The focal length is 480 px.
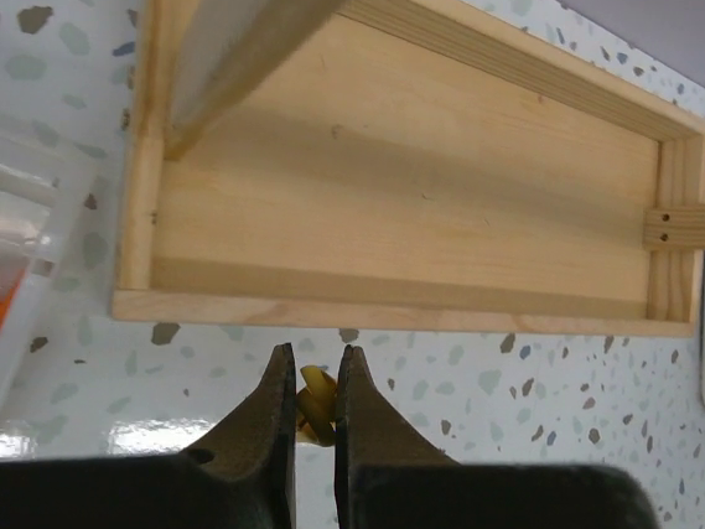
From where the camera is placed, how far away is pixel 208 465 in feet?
0.221

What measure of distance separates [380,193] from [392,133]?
48 millimetres

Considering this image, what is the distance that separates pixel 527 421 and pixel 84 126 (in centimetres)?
43.8

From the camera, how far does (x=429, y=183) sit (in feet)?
1.286

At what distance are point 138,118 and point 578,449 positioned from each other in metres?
0.509

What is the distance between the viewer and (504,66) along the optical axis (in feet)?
1.332

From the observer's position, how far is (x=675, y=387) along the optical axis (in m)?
0.596

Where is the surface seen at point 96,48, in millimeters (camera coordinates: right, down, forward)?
(-149, -125, 280)

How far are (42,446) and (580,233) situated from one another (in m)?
0.481

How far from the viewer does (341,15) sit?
1.150 feet

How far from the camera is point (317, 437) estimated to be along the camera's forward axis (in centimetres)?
13.4

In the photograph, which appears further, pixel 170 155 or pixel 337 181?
pixel 337 181

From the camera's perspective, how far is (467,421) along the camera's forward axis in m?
0.425

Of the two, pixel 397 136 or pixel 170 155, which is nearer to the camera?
pixel 170 155

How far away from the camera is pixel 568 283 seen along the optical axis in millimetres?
480

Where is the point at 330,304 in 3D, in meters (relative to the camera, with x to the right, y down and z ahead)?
(-0.014, 0.024, 0.299)

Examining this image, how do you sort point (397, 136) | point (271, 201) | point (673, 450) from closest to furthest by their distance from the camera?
point (271, 201) < point (397, 136) < point (673, 450)

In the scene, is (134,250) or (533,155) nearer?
(134,250)

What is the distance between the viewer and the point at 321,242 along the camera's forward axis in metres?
0.347

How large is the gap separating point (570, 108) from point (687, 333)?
0.270 meters

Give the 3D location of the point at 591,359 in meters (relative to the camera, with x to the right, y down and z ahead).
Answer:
(0.256, 0.102, 0.510)

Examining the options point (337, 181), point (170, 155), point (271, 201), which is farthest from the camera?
point (337, 181)

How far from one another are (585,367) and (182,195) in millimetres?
434
